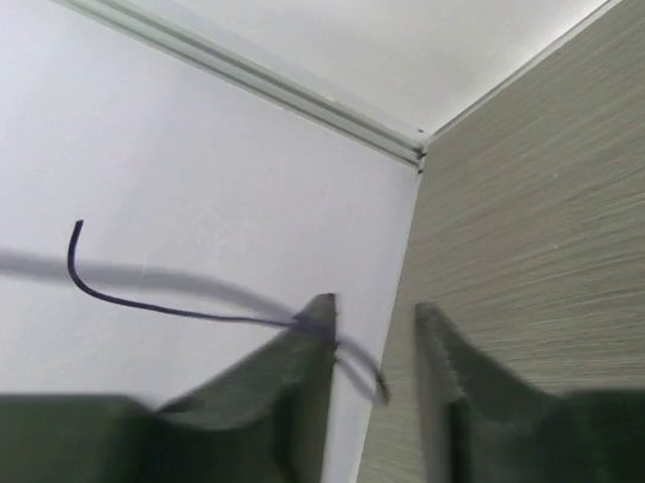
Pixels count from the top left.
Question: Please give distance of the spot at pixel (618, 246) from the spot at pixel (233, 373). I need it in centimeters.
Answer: Roughly 33.5 cm.

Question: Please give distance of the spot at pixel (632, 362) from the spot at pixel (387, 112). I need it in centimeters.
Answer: Roughly 53.8 cm.

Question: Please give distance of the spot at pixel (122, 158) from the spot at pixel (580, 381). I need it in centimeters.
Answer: Roughly 57.5 cm.

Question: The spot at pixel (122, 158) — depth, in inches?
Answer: 26.5 in from the camera.

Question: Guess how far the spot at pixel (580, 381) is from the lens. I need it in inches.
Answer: 13.1 in.

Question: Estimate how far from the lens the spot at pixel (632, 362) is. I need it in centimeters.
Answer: 30.0 cm from the camera.

